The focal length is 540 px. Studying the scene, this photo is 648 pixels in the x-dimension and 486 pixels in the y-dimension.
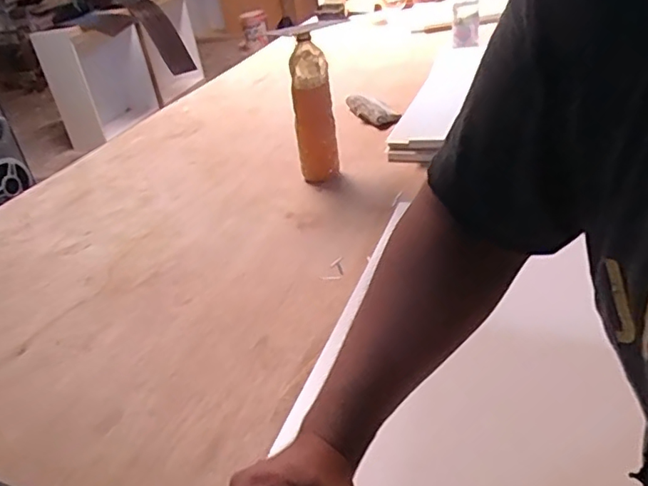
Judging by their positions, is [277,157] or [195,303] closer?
[195,303]

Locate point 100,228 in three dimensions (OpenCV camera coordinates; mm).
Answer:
(-474, -31, 1110)

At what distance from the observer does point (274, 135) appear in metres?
1.405

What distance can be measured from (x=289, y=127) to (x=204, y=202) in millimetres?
374

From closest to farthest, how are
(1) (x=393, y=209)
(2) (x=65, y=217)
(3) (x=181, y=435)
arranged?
(3) (x=181, y=435) → (1) (x=393, y=209) → (2) (x=65, y=217)

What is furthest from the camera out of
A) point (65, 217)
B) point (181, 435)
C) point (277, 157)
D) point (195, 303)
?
point (277, 157)

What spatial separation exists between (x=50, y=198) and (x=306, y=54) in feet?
2.292

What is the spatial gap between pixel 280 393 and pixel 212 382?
0.098m

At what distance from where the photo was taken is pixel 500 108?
336 millimetres

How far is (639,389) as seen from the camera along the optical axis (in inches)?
12.14

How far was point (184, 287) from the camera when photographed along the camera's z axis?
91.3 centimetres

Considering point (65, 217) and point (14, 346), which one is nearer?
point (14, 346)

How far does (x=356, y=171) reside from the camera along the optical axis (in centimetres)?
122.4

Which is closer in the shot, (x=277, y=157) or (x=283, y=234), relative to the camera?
(x=283, y=234)

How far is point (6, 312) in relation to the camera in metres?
0.889

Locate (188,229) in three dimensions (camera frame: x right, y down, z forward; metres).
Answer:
(-0.275, -0.028, 1.075)

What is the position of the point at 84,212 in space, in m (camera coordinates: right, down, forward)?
(-0.536, -0.068, 1.169)

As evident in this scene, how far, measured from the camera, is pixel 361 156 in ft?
4.206

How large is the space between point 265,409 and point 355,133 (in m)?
0.925

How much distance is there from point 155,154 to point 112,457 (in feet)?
3.175

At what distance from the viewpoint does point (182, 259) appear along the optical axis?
0.991 m

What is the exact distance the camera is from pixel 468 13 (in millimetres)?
1822

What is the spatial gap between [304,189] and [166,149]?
528 millimetres
